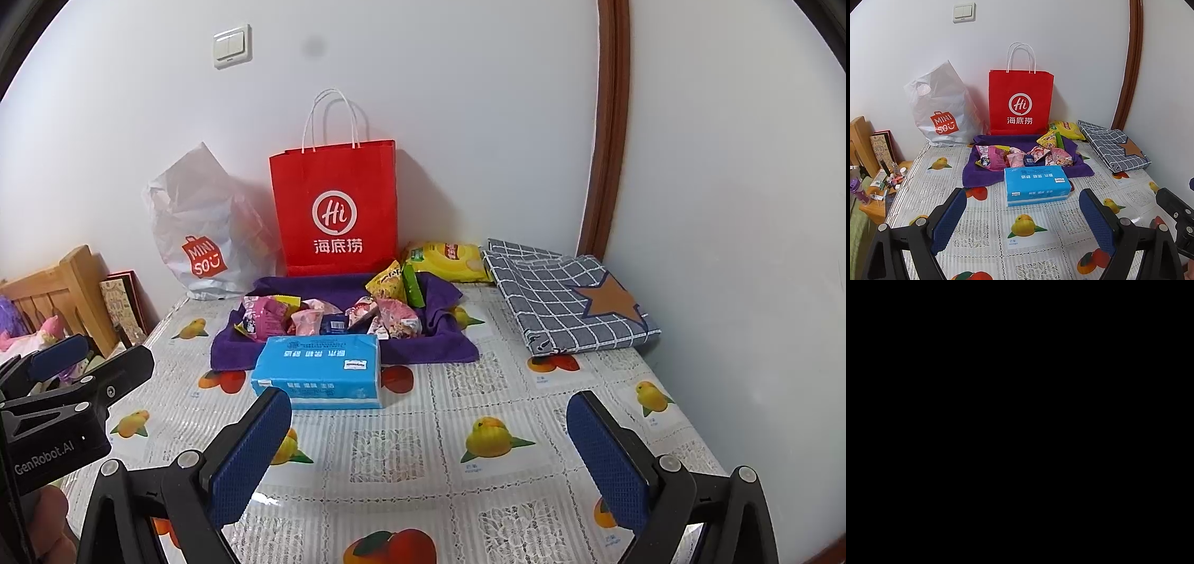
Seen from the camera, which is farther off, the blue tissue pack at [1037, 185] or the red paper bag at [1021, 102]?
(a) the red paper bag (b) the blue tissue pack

(a) the red paper bag

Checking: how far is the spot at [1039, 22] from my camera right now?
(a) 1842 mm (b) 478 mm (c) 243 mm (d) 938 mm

(b) 478 mm

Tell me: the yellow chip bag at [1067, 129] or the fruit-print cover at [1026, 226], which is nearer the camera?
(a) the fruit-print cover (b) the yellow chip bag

(a) the fruit-print cover

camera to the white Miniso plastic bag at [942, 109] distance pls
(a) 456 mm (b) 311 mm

(a) 456 mm

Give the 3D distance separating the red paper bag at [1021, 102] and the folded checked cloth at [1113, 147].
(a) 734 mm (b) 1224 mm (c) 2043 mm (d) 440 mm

(d) 440 mm

